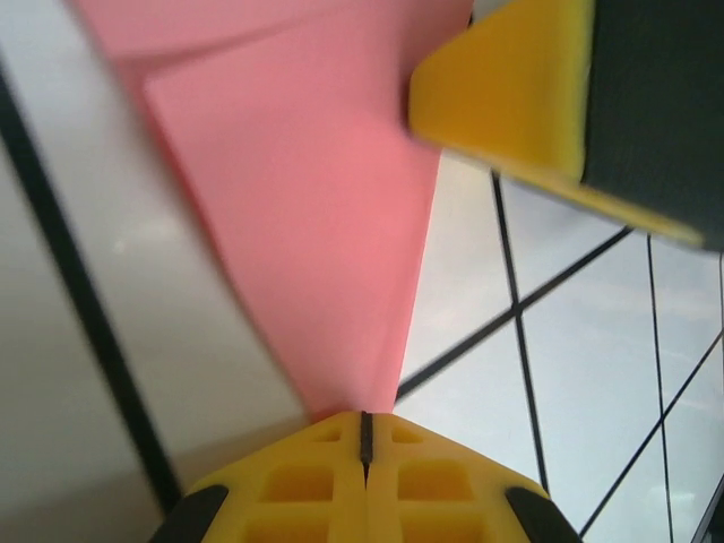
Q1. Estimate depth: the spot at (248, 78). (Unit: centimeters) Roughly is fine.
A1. about 8 cm

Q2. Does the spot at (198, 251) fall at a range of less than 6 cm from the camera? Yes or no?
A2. no

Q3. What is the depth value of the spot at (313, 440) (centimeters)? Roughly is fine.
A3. about 8 cm

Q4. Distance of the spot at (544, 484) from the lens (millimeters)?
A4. about 148 mm

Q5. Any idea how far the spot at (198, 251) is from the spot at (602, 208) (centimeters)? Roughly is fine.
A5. about 8 cm

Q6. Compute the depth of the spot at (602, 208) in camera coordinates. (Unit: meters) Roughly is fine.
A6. about 0.09 m

